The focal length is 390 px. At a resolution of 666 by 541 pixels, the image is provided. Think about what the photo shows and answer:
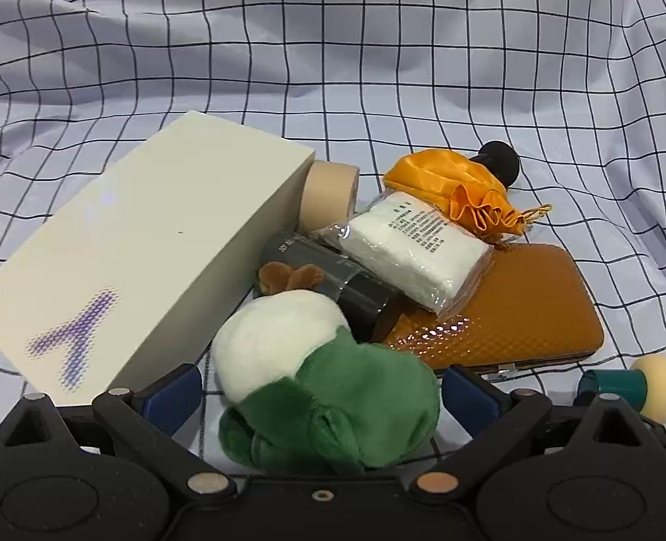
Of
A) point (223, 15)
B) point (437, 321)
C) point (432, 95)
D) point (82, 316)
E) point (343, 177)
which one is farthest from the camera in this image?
point (432, 95)

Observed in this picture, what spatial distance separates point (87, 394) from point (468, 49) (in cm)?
38.1

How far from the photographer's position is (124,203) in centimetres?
16.5

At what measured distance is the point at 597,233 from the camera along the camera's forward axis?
0.263 meters

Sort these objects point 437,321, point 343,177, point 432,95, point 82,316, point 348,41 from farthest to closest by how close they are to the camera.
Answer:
point 432,95, point 348,41, point 343,177, point 437,321, point 82,316

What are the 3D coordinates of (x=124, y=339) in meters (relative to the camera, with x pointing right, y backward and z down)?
(-0.075, -0.124, 0.025)

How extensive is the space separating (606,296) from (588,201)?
0.105m

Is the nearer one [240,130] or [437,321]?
[437,321]

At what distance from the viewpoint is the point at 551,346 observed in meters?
0.181

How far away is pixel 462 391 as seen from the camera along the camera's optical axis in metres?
0.123

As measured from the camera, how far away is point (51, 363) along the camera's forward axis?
0.367ft

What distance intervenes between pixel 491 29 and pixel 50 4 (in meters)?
0.386

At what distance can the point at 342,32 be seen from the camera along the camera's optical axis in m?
0.298

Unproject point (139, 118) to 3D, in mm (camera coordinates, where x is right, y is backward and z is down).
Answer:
(-168, -292, -134)

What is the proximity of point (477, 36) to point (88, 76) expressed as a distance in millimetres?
356

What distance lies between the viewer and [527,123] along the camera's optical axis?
0.330 metres

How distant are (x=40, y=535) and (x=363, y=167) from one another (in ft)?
0.921

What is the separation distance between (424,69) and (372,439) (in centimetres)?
33.0

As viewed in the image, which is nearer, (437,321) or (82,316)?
(82,316)

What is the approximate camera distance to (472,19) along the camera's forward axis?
291 mm

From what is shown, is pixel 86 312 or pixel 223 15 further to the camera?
pixel 223 15

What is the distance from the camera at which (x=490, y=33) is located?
11.46 inches

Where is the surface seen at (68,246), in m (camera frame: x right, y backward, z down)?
(-0.117, -0.144, -0.011)
